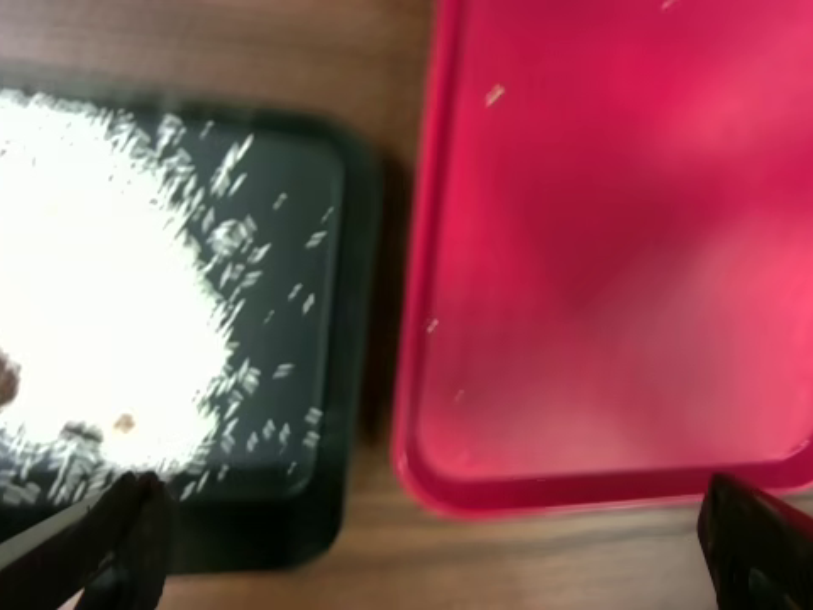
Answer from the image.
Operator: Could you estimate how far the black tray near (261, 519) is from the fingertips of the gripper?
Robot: approx. 19.4 cm
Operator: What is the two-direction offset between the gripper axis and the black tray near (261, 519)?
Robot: left 8.3 cm; down 13.1 cm
